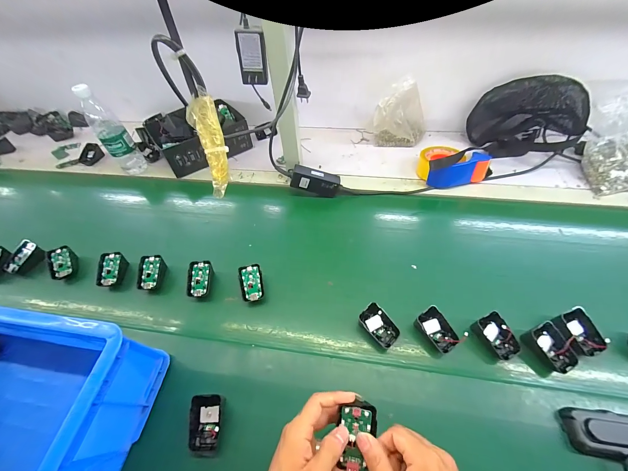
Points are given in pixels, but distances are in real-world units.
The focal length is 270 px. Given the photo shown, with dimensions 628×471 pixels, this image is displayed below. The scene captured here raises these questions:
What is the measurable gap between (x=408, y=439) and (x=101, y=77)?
135.9cm

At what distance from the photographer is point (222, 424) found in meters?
0.396

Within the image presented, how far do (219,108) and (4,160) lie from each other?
0.751 metres

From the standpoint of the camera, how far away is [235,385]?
0.425 metres

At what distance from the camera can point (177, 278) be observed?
1.827 feet

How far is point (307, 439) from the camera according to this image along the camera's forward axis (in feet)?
0.903

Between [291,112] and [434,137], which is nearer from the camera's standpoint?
[291,112]

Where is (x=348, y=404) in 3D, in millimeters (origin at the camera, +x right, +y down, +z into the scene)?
(38, 188, 298)

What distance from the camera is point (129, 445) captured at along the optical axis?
0.373 m

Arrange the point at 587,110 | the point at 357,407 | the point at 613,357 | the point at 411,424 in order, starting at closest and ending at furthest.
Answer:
the point at 357,407 → the point at 411,424 → the point at 613,357 → the point at 587,110

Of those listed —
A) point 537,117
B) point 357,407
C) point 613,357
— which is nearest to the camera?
point 357,407

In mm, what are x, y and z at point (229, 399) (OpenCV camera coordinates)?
(-131, 255, 414)

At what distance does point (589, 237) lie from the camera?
56.8 centimetres

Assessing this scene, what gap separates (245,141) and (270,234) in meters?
0.330

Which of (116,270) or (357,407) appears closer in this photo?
(357,407)

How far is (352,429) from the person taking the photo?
0.958 ft

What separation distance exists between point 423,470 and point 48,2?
139.3cm

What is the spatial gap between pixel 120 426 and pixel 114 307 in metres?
0.239

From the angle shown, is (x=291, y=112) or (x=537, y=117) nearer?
(x=291, y=112)

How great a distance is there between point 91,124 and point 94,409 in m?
0.674

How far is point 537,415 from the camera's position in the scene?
0.379 m

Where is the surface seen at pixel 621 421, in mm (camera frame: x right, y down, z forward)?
(409, 247, 355)

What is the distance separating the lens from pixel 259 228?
0.651 meters
